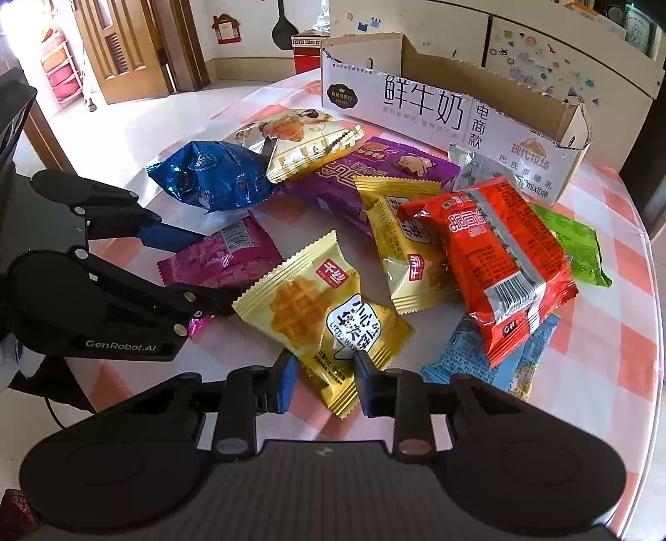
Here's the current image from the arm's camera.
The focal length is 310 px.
[request] Pick the farther one: the point at x=165, y=353 or the point at x=421, y=251.
[reply] The point at x=421, y=251.
[request] Need the closer of the point at x=137, y=124 and the yellow waffle packet @ x=325, y=316 to the camera.
[reply] The yellow waffle packet @ x=325, y=316.
[request] Please determine how far apart the yellow waffle packet @ x=325, y=316 and the point at x=184, y=411 are.
[reply] Roughly 8.5 cm.
[request] Estimate the camera's range to the point at x=66, y=266.
[reply] Roughly 10.0 cm.
